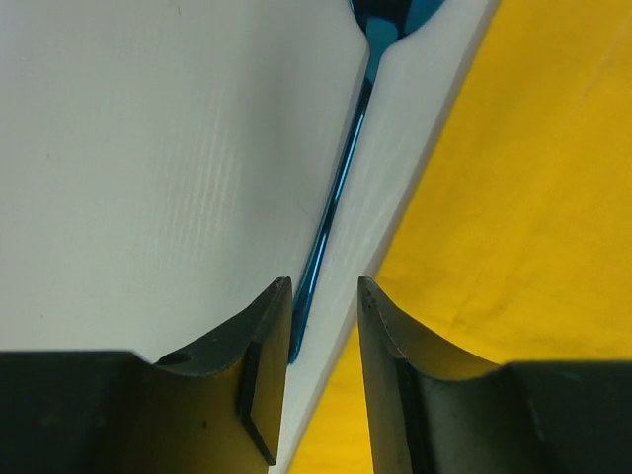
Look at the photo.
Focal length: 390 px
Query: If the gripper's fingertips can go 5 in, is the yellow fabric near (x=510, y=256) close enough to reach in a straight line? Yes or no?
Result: Yes
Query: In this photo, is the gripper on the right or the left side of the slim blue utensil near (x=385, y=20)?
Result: Left
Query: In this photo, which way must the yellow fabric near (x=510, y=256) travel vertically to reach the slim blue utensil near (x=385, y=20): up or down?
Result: Up
